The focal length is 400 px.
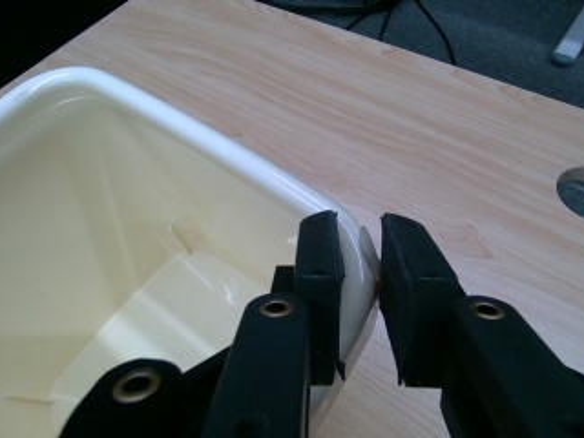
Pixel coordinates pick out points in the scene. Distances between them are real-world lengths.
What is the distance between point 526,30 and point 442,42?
30.3 centimetres

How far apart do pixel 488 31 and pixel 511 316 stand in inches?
62.73

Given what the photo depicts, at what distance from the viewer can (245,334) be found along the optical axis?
0.206 ft

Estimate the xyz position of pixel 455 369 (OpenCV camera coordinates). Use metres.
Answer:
(0.029, 0.027, 0.068)

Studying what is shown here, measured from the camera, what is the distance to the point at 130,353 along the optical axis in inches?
9.96

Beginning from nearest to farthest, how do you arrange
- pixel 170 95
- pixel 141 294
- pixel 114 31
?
pixel 141 294, pixel 170 95, pixel 114 31

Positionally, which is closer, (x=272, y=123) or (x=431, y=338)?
(x=431, y=338)

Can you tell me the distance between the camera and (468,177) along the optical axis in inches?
12.00

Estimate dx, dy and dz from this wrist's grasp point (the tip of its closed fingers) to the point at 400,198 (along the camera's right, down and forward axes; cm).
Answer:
(6.7, -2.3, 19.3)

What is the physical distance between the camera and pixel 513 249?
0.880 ft

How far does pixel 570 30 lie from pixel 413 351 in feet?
5.362

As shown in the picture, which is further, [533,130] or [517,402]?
[533,130]

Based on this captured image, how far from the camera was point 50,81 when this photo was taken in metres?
0.171

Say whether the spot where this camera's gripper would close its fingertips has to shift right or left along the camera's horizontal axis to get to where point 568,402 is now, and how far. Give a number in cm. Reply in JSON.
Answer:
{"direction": "right", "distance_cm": 1.7}

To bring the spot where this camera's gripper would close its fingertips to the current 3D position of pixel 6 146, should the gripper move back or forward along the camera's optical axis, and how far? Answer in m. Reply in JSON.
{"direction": "forward", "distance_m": 0.059}

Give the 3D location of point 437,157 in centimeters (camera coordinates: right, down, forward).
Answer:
(12.0, -5.1, 31.9)

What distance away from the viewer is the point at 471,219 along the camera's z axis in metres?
0.286

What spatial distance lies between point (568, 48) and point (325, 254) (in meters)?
1.541

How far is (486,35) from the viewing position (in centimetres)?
133.4

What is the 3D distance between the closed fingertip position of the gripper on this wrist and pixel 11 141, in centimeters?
15.0

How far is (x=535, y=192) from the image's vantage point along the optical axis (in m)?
0.289

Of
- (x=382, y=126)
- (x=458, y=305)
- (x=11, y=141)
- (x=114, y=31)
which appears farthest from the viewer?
(x=114, y=31)

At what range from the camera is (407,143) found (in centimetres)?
33.2

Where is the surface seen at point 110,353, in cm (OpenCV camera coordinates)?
(-11.1, 8.3, 25.4)

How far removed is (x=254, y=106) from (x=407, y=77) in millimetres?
149

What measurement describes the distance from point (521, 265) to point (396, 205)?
97 millimetres

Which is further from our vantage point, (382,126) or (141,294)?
(382,126)
